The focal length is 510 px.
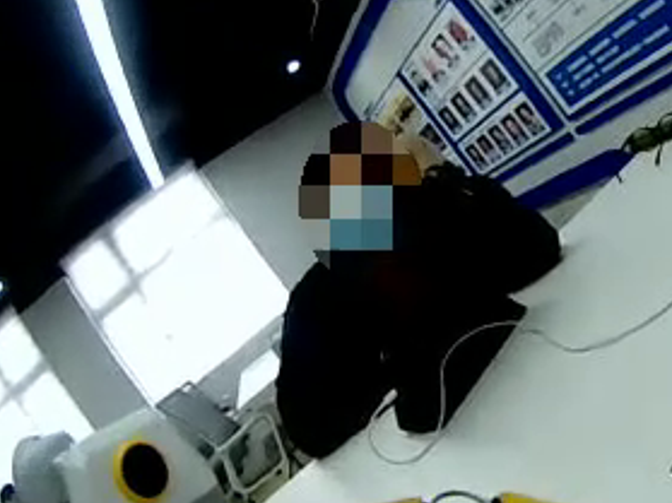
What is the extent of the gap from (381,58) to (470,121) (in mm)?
974

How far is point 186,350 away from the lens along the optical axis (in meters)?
4.597

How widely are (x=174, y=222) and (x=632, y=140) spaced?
4.434 metres

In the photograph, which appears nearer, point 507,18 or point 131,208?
point 507,18

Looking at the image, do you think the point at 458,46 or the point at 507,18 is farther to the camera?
the point at 458,46

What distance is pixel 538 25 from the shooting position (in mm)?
2427

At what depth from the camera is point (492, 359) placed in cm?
57.2

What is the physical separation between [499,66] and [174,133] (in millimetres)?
3207

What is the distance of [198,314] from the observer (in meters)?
4.671

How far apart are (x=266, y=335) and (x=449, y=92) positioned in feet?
8.991

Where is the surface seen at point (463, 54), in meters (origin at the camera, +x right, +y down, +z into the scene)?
(0.791, -1.315, 3.096)

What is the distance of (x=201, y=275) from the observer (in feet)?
15.517

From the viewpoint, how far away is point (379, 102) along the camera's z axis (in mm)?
4357

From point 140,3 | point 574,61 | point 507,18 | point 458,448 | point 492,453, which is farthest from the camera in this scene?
point 140,3

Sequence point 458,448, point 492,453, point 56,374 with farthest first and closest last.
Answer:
point 56,374 → point 458,448 → point 492,453

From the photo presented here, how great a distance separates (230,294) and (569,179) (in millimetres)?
3176

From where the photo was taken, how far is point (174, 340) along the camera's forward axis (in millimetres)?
4596

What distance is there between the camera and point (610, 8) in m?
1.975

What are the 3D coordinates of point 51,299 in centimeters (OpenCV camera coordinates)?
(-285.2, 43.9, 443.5)

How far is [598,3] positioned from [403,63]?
1850mm

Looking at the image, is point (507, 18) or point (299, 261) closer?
point (507, 18)

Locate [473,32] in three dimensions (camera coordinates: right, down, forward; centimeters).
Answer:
(80.2, -138.9, 289.3)

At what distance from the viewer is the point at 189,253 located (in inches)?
186.95
